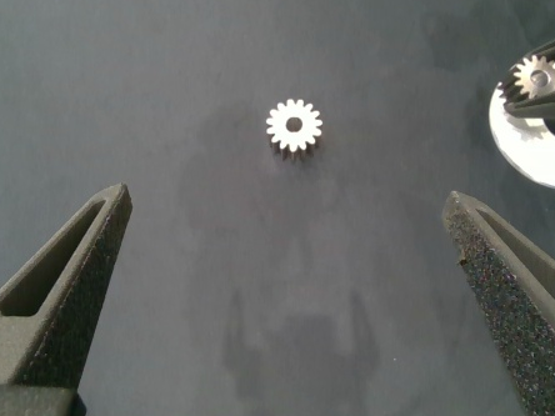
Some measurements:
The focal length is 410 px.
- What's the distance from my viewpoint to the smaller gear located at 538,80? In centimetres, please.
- 37.7 cm
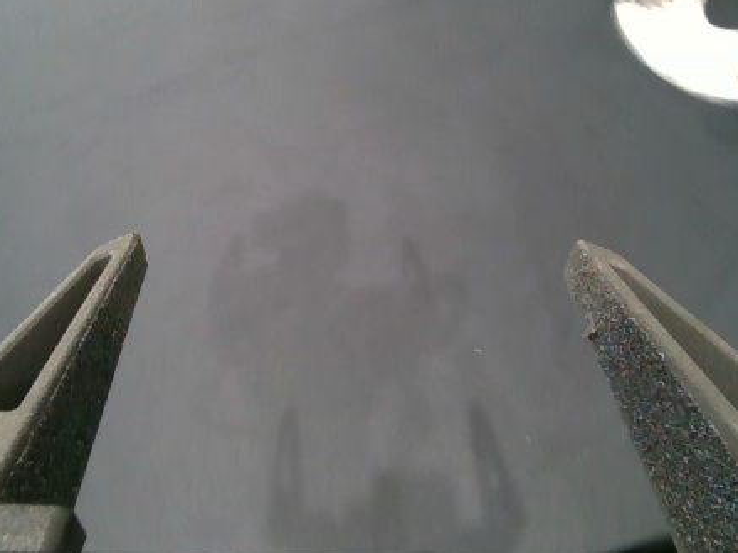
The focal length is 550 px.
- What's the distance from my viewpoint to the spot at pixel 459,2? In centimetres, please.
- 39.6 cm
